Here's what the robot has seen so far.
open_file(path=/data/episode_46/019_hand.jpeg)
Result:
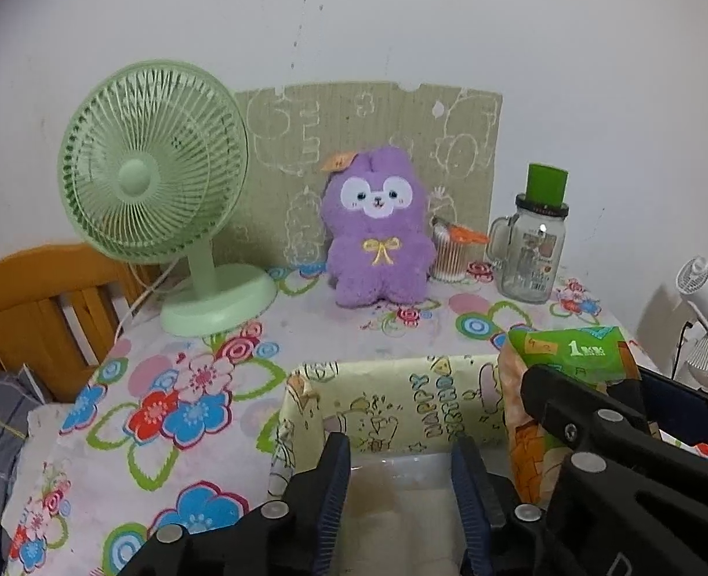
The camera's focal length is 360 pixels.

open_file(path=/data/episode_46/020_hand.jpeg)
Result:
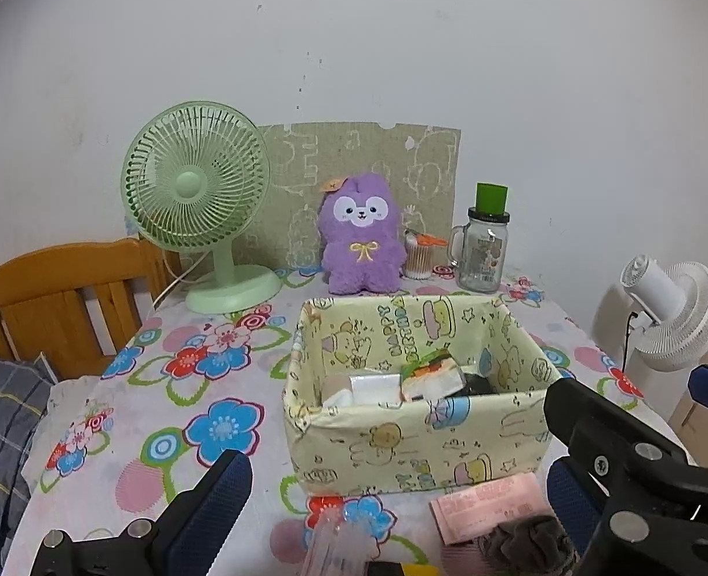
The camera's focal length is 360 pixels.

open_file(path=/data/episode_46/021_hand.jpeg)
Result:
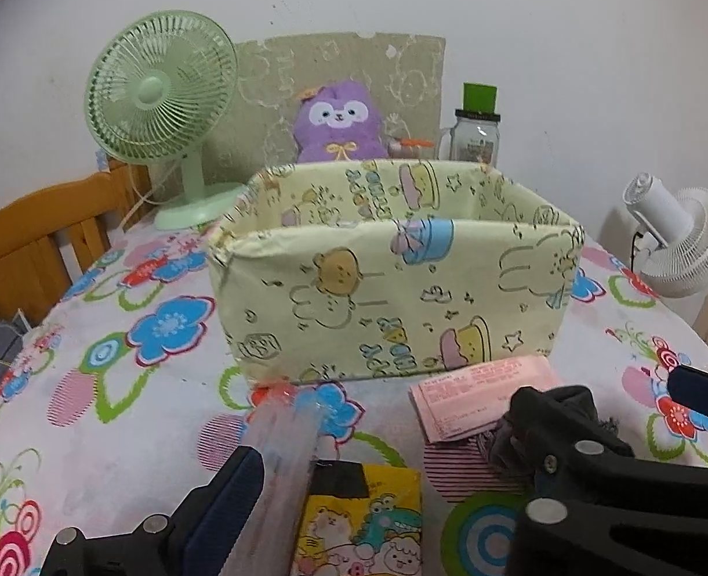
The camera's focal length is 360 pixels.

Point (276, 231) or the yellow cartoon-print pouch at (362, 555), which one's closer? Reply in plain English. The yellow cartoon-print pouch at (362, 555), by the look of it.
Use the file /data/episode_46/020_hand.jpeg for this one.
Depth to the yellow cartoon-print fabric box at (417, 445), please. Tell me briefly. Approximately 21.2 centimetres.
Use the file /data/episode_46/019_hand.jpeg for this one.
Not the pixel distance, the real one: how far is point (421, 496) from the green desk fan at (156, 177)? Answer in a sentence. My estimate is 34.1 centimetres.
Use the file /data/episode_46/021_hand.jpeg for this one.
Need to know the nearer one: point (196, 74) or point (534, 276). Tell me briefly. Point (534, 276), I think.
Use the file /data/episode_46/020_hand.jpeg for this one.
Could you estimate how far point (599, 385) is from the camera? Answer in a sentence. I'd estimate 34.9 centimetres.
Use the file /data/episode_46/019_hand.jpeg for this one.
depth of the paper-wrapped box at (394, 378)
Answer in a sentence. The paper-wrapped box at (394, 378) sits about 20.2 centimetres away.
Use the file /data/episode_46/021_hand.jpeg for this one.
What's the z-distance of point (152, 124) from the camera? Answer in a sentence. The camera is 36.9 centimetres from point (152, 124).
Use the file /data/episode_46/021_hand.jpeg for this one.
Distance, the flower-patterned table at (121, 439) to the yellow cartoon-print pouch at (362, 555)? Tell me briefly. About 16.7 centimetres apart.
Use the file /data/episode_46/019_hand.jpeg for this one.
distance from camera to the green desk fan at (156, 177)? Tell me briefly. Roughly 28.7 centimetres.
